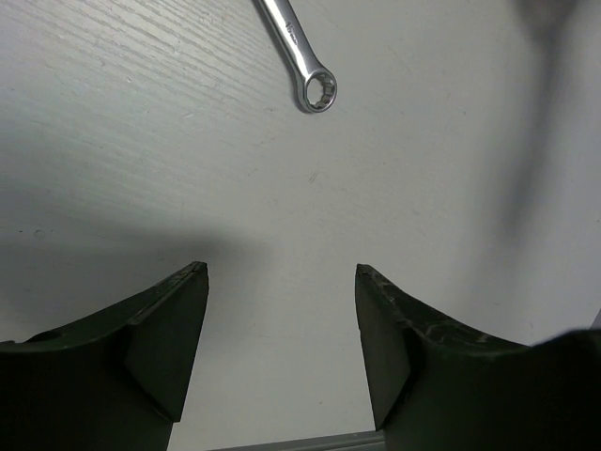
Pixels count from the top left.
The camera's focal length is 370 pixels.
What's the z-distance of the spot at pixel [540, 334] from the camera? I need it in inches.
19.9 inches or so.
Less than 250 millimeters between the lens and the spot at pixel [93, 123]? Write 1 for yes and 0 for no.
1
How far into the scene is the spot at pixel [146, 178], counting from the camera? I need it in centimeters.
It's roughly 17.7 centimeters from the lens.
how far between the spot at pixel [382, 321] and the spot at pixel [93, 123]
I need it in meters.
Close to 0.144 meters.
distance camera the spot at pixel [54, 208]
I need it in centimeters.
16.1 centimeters from the camera.
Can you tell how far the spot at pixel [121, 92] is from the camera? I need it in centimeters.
15.9 centimeters, roughly.
